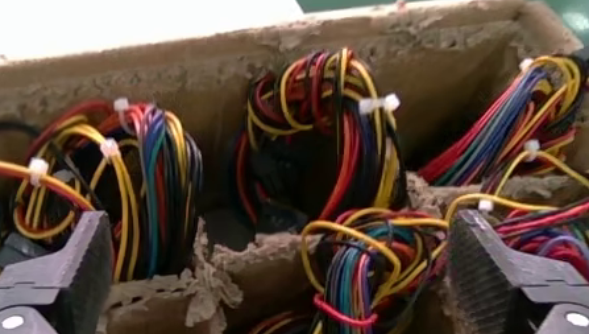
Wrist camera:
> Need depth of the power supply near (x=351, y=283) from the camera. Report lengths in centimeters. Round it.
18 centimetres.
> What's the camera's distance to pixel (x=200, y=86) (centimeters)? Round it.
25 centimetres.
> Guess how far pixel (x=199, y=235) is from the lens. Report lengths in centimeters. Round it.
20 centimetres.
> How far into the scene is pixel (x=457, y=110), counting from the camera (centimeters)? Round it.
32 centimetres.
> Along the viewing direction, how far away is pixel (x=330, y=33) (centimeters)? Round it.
26 centimetres.
